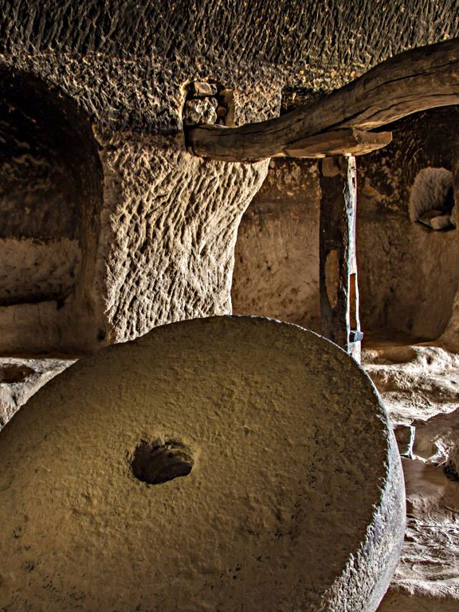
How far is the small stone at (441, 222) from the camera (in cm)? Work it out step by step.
Opposite edges: (427, 223), (454, 219)
True size ≈ 21.7 cm
Size in the image = √((454 − 427)² + (223 − 219)²) = 27 px
Focal length ≈ 610 px
Depth = focal length × true size ÷ size in the image = 610 × 21.7 ÷ 27 = 490.3 cm
